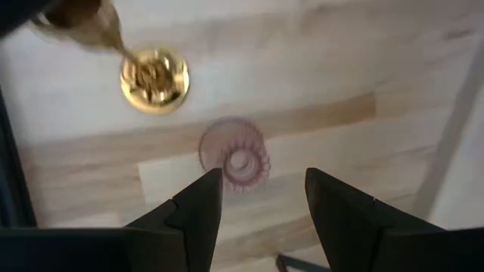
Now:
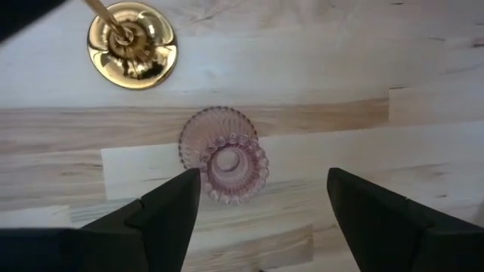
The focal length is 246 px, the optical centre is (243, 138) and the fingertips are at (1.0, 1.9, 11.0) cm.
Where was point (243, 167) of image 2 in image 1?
[252, 164]
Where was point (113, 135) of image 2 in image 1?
[146, 152]
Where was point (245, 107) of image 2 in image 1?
[251, 115]
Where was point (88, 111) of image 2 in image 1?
[125, 135]
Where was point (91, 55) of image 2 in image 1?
[123, 91]
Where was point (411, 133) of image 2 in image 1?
[398, 122]
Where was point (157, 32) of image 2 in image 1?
[172, 65]
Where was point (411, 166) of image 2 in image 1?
[403, 151]
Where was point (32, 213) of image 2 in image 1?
[90, 219]
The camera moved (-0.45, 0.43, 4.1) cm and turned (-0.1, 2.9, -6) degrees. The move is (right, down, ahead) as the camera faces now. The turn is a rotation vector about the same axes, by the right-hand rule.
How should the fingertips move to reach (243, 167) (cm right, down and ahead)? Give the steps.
In image 1: (252, 164)
Lens distortion: small
With the camera's turn undone = (252, 164) rotated by (0.1, -2.9, 6) degrees = (237, 164)
Disparity in x = 237 - 243 = -6 px, too small to triangulate
Depth by eye ≈ 14.8 cm
Right of the camera = (x - centre x) · depth / focal length = (243 - 243) · 14.8 / 246 = 0.0 cm
Down from the camera = (y - centre y) · depth / focal length = (167 - 138) · 14.8 / 246 = 1.7 cm
Offset = (right, down, depth) - fingertips = (0.0, 1.7, 14.8) - (1.0, 1.9, 11.0) = (-1.0, -0.2, 3.8) cm
Between the fingers? no
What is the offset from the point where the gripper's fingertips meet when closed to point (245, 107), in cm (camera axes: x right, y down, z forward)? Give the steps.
In image 1: (251, 115)
Lens distortion: small
With the camera's turn undone = (251, 115) rotated by (0.1, -2.9, 6) degrees = (241, 115)
Disparity in y = 115 - 107 = 8 px, too small to triangulate
Depth by eye ≈ 21.5 cm
Right of the camera = (x - centre x) · depth / focal length = (245 - 243) · 21.5 / 246 = 0.2 cm
Down from the camera = (y - centre y) · depth / focal length = (107 - 138) · 21.5 / 246 = -2.7 cm
Offset = (right, down, depth) - fingertips = (0.2, -2.7, 21.5) - (1.0, 1.9, 11.0) = (-0.8, -4.6, 10.5) cm
Between the fingers? no
